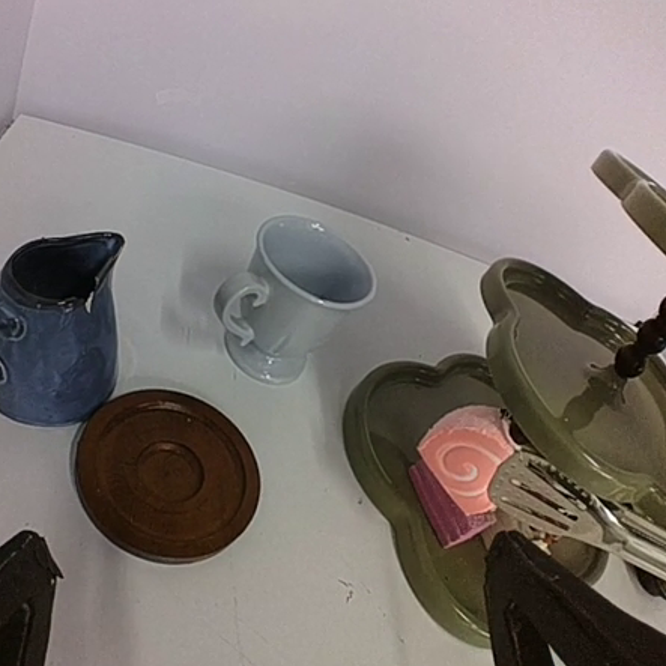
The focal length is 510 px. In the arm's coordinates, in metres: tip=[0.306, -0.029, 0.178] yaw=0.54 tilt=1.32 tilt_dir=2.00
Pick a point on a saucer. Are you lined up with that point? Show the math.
Saucer: at (167, 472)
Going straight down, the gripper lands at: (129, 664)
Error right in the image: about 0.005 m
Error up in the image: about 0.113 m
Image right, in the arm's axes = (cos(yaw), sin(yaw)) = (cos(0.54), sin(0.54)) = (0.858, 0.514)
Image up, in the arm's axes = (-sin(yaw), cos(yaw)) = (-0.514, 0.858)
Move = error right * image right + error up * image up = 0.005 * (0.858, 0.514) + 0.113 * (-0.514, 0.858) = (-0.054, 0.100) m
New position = tip + move = (0.306, -0.029) + (-0.054, 0.100) = (0.252, 0.071) m
Distance to move = sqrt((-0.054)^2 + 0.100^2) = 0.114 m
Lined up (within 0.02 m)? 0.114 >= 0.02, so no
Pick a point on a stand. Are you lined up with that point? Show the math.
Stand: at (588, 388)
Going straight down, the gripper lands at: (129, 664)
Error right in the image: about 0.235 m
Error up in the image: about 0.143 m
Image right, in the arm's axes = (cos(yaw), sin(yaw)) = (cos(0.54), sin(0.54)) = (0.858, 0.514)
Image up, in the arm's axes = (-sin(yaw), cos(yaw)) = (-0.514, 0.858)
Move = error right * image right + error up * image up = 0.235 * (0.858, 0.514) + 0.143 * (-0.514, 0.858) = (0.128, 0.243) m
New position = tip + move = (0.306, -0.029) + (0.128, 0.243) = (0.434, 0.214) m
Distance to move = sqrt(0.128^2 + 0.243^2) = 0.275 m
Lined up (within 0.02 m)? 0.275 >= 0.02, so no
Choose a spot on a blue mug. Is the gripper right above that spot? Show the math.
Blue mug: at (38, 334)
Going straight down, the gripper lands at: (129, 664)
Error right in the image: about -0.083 m
Error up in the image: about 0.135 m
Image right, in the arm's axes = (cos(yaw), sin(yaw)) = (cos(0.54), sin(0.54)) = (0.858, 0.514)
Image up, in the arm's axes = (-sin(yaw), cos(yaw)) = (-0.514, 0.858)
Move = error right * image right + error up * image up = -0.083 * (0.858, 0.514) + 0.135 * (-0.514, 0.858) = (-0.141, 0.073) m
New position = tip + move = (0.306, -0.029) + (-0.141, 0.073) = (0.165, 0.044) m
Distance to move = sqrt((-0.141)^2 + 0.073^2) = 0.159 m
Lined up (within 0.02 m)? 0.159 >= 0.02, so no
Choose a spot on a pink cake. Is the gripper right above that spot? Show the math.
Pink cake: at (465, 471)
Going straight down, the gripper lands at: (129, 664)
Error right in the image: about 0.173 m
Error up in the image: about 0.115 m
Image right, in the arm's axes = (cos(yaw), sin(yaw)) = (cos(0.54), sin(0.54)) = (0.858, 0.514)
Image up, in the arm's axes = (-sin(yaw), cos(yaw)) = (-0.514, 0.858)
Move = error right * image right + error up * image up = 0.173 * (0.858, 0.514) + 0.115 * (-0.514, 0.858) = (0.089, 0.188) m
New position = tip + move = (0.306, -0.029) + (0.089, 0.188) = (0.395, 0.159) m
Distance to move = sqrt(0.089^2 + 0.188^2) = 0.208 m
Lined up (within 0.02 m)? 0.208 >= 0.02, so no
